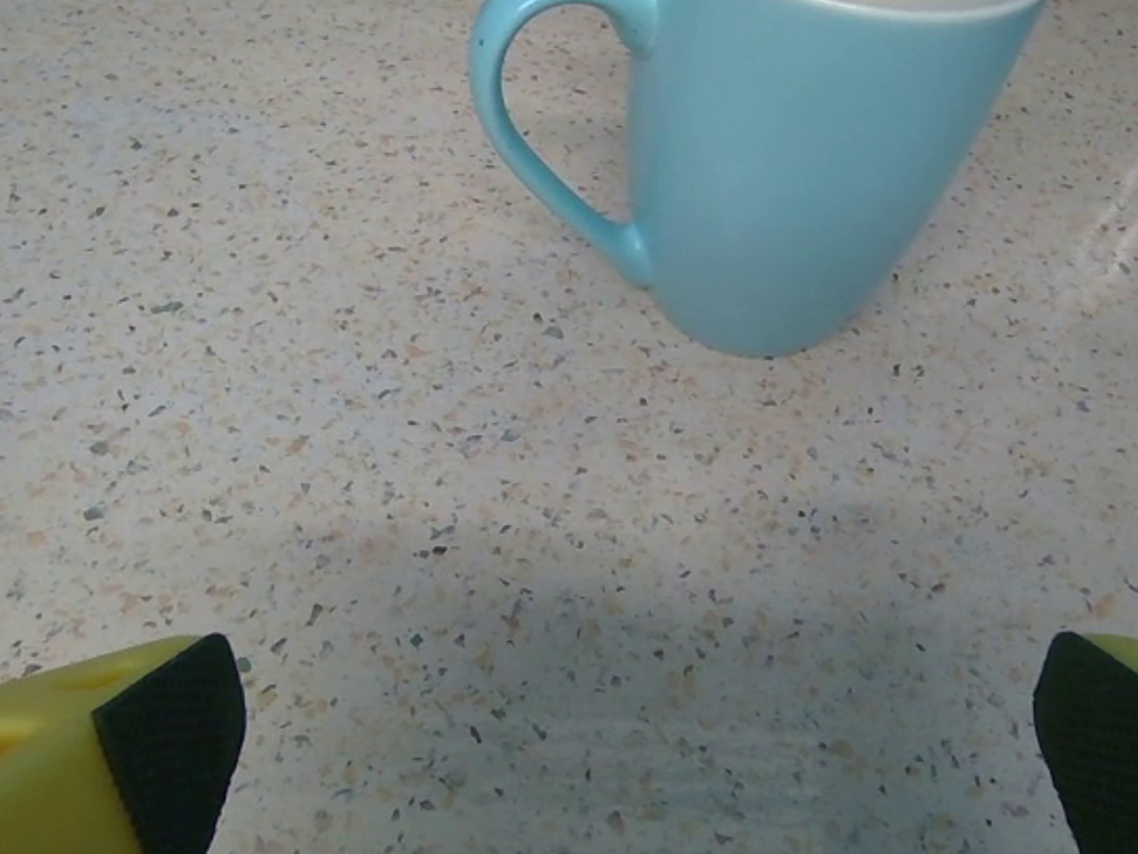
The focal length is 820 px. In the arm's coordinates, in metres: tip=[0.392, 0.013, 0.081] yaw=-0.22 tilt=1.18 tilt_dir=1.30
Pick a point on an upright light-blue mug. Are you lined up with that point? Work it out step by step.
Upright light-blue mug: at (833, 116)
Where the gripper would land, going straight down: (591, 828)
Error right in the image ≈ 0.036 m
Error up in the image ≈ 0.102 m
Image right, in the arm's axes = (cos(yaw), sin(yaw)) = (cos(-0.22), sin(-0.22)) = (0.976, -0.218)
Image up, in the arm's axes = (-sin(yaw), cos(yaw)) = (0.218, 0.976)
Move = error right * image right + error up * image up = 0.036 * (0.976, -0.218) + 0.102 * (0.218, 0.976) = (0.057, 0.092) m
Goal = tip + move = (0.392, 0.013) + (0.057, 0.092) = (0.449, 0.105) m
Length of the move = sqrt(0.057^2 + 0.092^2) = 0.108 m
Lined up (within 0.02 m)? 0.108 >= 0.02, so no
